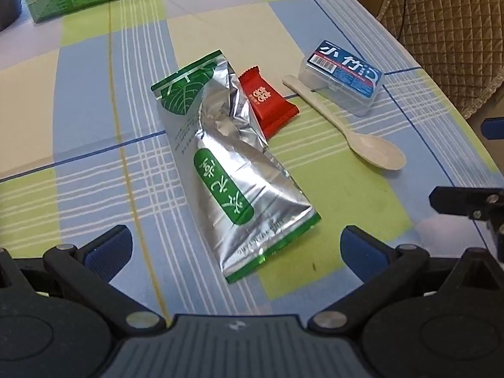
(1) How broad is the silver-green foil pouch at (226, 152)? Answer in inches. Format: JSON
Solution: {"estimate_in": 2.9}
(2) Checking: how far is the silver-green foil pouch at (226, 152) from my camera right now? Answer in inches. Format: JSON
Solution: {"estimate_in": 9.1}
